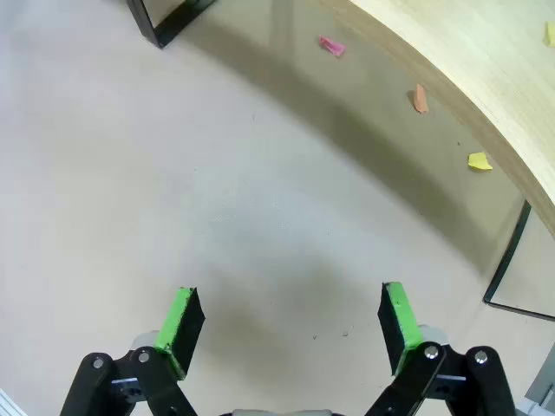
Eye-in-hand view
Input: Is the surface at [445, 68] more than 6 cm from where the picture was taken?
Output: Yep
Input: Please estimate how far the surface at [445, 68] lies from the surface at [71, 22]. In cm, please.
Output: 34.3
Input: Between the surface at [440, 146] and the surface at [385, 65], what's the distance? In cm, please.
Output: 9.2
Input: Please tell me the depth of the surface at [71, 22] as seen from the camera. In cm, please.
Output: 23.2
